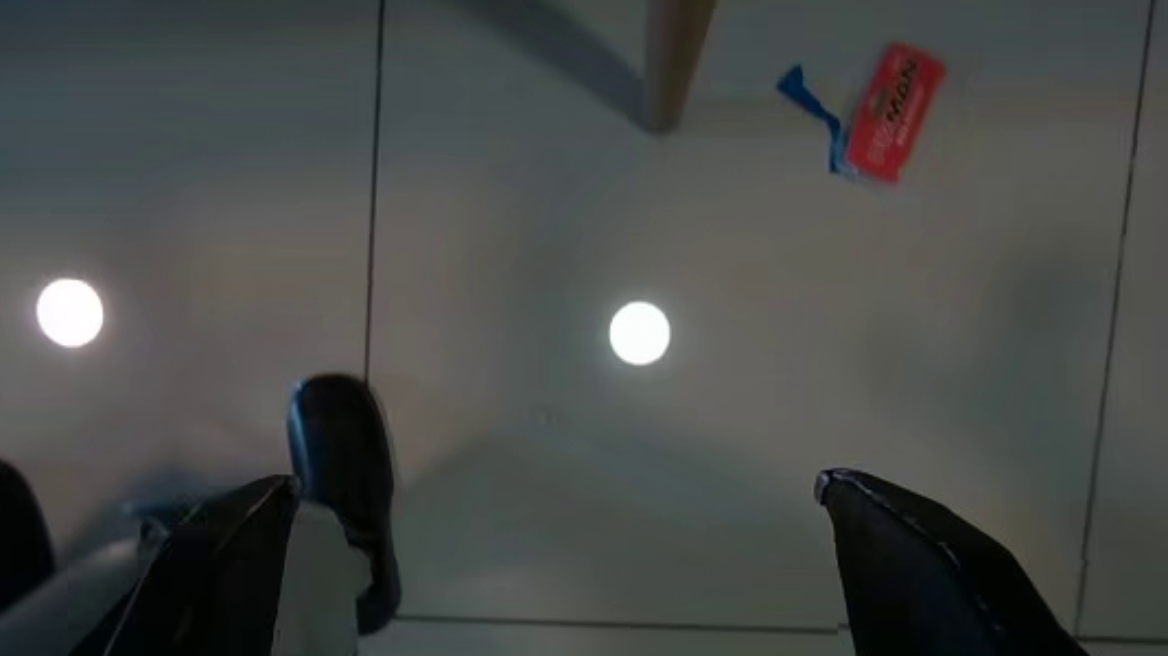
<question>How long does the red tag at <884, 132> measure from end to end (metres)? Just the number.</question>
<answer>0.099</answer>
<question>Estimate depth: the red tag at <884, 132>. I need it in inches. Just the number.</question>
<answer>25.7</answer>
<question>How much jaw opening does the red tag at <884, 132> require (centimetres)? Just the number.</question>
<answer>4.6</answer>
